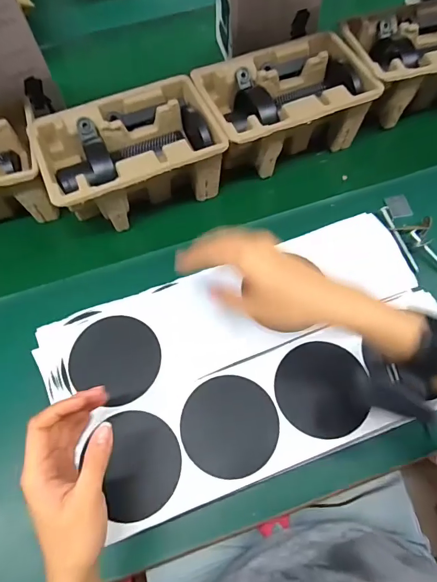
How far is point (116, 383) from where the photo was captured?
1.337ft

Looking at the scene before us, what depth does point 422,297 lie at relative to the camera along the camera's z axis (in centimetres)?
44.8

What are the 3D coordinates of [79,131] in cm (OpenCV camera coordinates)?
(-17.9, -20.5, 51.0)

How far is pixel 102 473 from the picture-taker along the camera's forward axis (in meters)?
0.30

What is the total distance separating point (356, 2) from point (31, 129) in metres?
0.73

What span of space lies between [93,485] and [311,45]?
612mm

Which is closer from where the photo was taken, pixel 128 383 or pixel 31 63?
pixel 128 383

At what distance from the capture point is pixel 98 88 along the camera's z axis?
0.79 m

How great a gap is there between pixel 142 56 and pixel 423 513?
1271 millimetres

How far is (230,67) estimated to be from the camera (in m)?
0.55

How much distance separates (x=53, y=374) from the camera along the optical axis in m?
0.41

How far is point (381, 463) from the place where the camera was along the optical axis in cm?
45.2

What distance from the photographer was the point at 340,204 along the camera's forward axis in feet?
1.84

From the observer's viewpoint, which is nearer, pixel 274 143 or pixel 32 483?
pixel 32 483

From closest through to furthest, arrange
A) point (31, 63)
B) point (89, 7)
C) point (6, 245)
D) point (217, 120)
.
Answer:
point (217, 120), point (31, 63), point (6, 245), point (89, 7)

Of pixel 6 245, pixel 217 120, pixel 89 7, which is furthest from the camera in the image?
pixel 89 7

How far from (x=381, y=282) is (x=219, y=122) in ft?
0.93

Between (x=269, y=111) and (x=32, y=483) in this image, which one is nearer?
(x=32, y=483)

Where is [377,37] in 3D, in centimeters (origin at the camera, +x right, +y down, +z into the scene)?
(23.5, -37.5, 58.6)

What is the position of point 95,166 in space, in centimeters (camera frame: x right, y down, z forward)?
(-15.3, -15.5, 49.4)

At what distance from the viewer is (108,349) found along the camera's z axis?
1.389 ft

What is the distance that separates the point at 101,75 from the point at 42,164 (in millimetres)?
399

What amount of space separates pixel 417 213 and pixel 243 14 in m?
0.40
